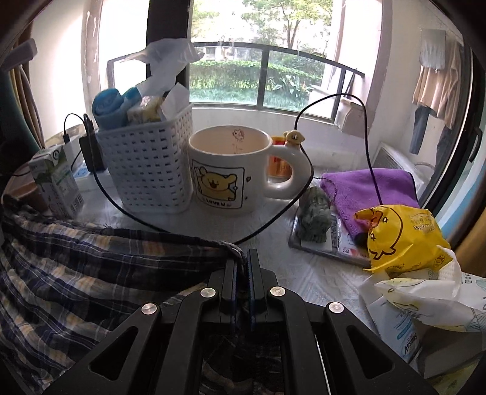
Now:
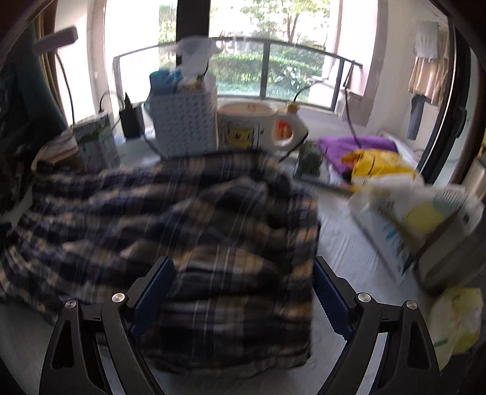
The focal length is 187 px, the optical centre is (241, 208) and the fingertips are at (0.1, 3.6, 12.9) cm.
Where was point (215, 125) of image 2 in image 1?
[187, 163]
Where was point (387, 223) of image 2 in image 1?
[404, 318]
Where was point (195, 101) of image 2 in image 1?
[152, 134]
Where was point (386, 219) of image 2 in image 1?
[403, 313]
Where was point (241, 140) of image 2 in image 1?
[219, 188]
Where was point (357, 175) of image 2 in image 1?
[376, 244]
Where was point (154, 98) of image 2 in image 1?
[101, 132]
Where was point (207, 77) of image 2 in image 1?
[172, 96]
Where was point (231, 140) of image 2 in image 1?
[206, 188]
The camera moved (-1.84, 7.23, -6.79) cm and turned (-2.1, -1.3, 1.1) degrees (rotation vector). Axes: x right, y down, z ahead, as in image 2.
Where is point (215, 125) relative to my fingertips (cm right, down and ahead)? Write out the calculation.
Same point in image 1: (187, 163)
Lens distortion: too large to triangulate
Depth by eye ≈ 25.5 cm
Right of the camera ≈ -3.8 cm
Down from the camera ≈ -12.2 cm
Offset = (right, down, depth) - fingertips = (-3.8, -12.2, 25.5) - (0.1, 3.6, 12.9) = (-3.9, -15.8, 12.6) cm
If I closed now, would that point be between the fingertips? no
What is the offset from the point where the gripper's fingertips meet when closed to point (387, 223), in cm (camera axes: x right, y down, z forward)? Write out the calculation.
Same point in image 1: (404, 318)
Lens distortion: too large to triangulate
Depth by eye ≈ 16.2 cm
Right of the camera ≈ 16.3 cm
Down from the camera ≈ 1.7 cm
Offset = (right, down, depth) - fingertips = (16.3, 1.7, 16.2) - (0.1, 3.6, 12.9) = (16.2, -1.9, 3.3) cm
If I closed now, would that point be between the fingertips? no
